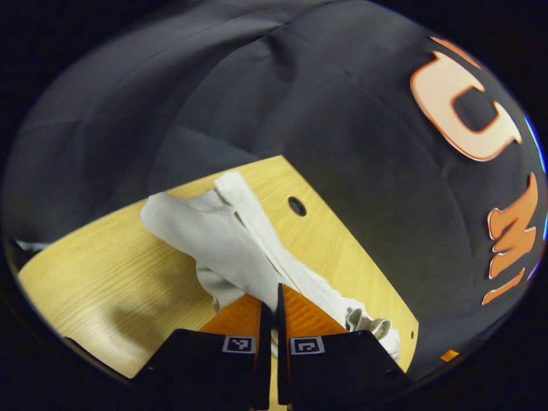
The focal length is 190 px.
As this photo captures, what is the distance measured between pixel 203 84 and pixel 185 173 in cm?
23.9

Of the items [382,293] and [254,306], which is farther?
[382,293]

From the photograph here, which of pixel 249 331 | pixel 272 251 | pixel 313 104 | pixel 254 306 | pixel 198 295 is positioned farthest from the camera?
pixel 313 104

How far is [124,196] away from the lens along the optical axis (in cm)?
39.2

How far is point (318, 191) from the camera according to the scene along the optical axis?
412 millimetres

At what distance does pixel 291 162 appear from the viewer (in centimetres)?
40.3

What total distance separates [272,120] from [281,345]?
416 mm

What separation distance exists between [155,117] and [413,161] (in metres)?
0.53

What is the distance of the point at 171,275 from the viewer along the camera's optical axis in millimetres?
152

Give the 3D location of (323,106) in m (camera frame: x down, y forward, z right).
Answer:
(-0.227, 0.308, 0.100)

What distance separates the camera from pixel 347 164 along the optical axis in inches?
13.98

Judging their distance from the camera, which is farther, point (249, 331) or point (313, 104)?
point (313, 104)

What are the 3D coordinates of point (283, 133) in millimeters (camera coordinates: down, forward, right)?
(-185, 383, 21)

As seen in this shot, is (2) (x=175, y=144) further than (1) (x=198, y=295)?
Yes

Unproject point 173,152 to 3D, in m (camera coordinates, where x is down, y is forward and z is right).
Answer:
(-0.136, 0.351, -0.227)

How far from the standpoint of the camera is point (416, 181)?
0.28 m

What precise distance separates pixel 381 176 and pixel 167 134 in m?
0.47

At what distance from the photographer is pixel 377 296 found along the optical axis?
1.154ft

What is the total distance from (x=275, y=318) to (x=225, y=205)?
15.5 centimetres

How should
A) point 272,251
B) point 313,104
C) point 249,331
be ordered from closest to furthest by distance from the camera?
point 249,331, point 272,251, point 313,104

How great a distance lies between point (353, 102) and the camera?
10.83 inches

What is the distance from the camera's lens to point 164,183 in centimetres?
39.4

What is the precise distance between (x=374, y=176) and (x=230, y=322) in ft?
1.24
